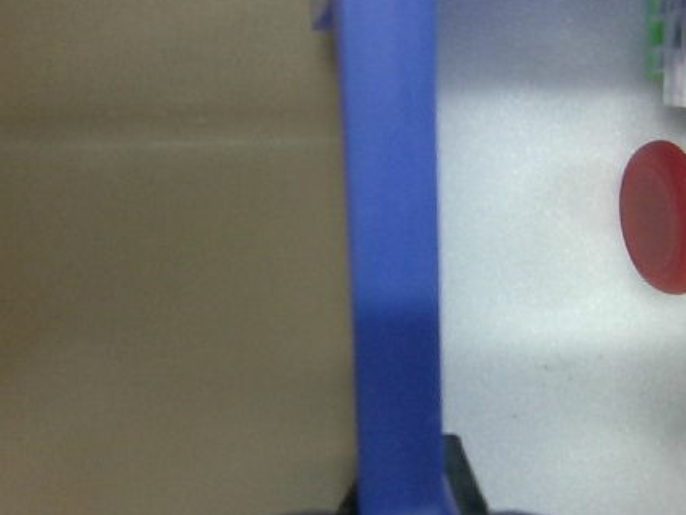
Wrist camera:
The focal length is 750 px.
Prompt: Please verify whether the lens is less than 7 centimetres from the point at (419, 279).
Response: No.

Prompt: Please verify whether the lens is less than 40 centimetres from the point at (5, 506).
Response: Yes.

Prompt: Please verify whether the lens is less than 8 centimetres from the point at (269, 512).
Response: No.

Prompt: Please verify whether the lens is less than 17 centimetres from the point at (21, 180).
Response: No.

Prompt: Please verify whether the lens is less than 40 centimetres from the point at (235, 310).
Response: Yes.

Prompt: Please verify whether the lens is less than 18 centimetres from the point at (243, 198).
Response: No.

